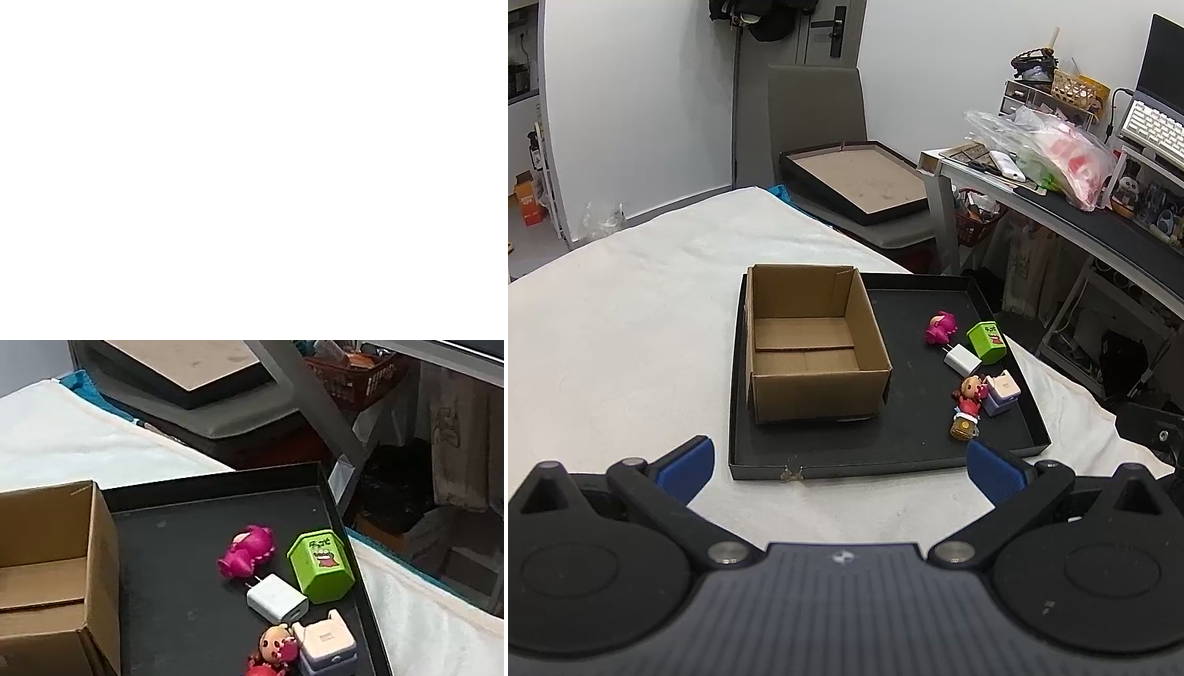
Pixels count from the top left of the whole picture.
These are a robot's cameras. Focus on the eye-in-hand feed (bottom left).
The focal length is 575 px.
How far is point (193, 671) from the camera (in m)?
0.481
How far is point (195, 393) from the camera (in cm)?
84.9
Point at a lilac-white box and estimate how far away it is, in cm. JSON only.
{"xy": [326, 652], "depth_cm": 43.0}
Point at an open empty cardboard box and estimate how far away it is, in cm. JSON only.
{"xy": [24, 594], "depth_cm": 56.1}
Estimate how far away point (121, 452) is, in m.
0.766
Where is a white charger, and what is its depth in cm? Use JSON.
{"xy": [276, 598], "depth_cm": 50.6}
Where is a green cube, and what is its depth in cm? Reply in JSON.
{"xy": [321, 563], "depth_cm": 49.5}
